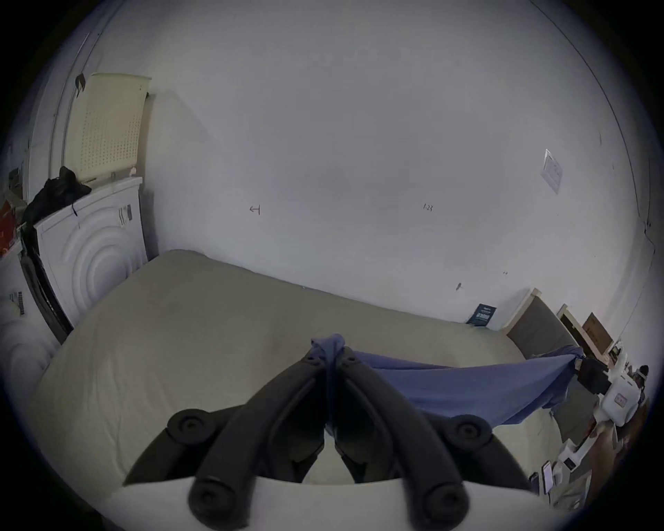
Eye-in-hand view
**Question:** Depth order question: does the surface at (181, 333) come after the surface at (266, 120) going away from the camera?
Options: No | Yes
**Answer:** No

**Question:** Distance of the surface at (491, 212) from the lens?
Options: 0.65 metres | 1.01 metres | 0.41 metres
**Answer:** 0.65 metres

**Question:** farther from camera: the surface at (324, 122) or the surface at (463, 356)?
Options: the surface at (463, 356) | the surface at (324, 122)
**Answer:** the surface at (463, 356)

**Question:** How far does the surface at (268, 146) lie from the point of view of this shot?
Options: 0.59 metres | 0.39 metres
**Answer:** 0.59 metres

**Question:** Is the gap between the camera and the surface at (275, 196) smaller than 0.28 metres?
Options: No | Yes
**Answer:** No

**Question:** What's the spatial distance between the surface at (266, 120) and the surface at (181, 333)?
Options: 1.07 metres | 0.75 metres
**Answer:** 0.75 metres

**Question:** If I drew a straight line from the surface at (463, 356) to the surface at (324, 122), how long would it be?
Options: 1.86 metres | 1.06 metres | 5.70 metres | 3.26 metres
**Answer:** 1.06 metres

